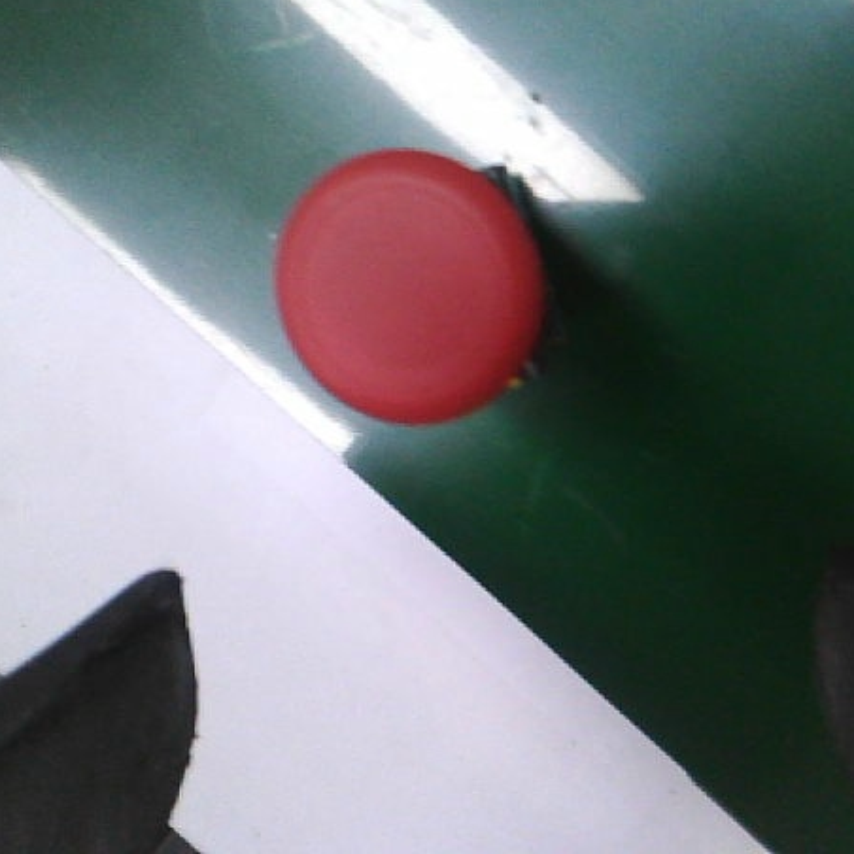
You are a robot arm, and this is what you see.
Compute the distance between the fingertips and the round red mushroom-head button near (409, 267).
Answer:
about 5.4 cm
